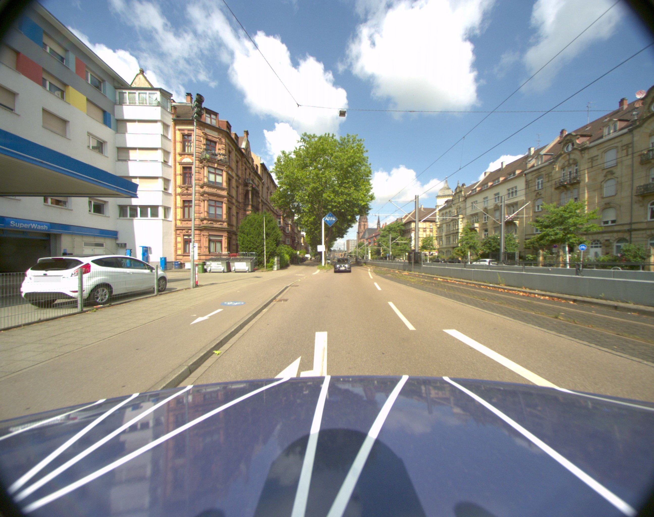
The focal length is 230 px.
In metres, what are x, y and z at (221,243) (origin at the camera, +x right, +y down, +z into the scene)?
(-11.64, -1.86, 25.10)

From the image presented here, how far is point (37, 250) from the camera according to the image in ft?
59.4

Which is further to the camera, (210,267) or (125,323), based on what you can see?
(210,267)

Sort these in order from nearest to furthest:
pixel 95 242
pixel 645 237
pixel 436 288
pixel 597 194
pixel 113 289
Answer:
pixel 113 289
pixel 436 288
pixel 95 242
pixel 645 237
pixel 597 194

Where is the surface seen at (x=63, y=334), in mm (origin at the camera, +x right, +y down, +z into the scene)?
(-5207, 1440, 4510)

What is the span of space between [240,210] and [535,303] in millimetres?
31394

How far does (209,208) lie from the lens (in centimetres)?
2421

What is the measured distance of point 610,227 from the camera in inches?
1107

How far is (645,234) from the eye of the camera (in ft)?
82.0

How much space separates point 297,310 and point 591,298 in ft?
30.4

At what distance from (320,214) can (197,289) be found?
29.6m

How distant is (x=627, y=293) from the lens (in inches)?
250

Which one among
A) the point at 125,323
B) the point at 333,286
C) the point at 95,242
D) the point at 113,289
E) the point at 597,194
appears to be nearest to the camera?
the point at 125,323

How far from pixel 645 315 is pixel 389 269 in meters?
21.1

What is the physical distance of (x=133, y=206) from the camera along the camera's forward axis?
899 inches

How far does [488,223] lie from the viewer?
48.7 meters

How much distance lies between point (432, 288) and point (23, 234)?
1066 inches

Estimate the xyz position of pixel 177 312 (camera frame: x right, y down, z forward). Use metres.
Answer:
(-4.25, 1.46, 6.47)

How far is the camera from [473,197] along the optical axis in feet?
175

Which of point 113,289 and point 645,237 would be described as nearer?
point 113,289

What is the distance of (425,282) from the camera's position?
13461 mm

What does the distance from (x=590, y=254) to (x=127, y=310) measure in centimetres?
4696

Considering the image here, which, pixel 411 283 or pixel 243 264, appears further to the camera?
pixel 243 264
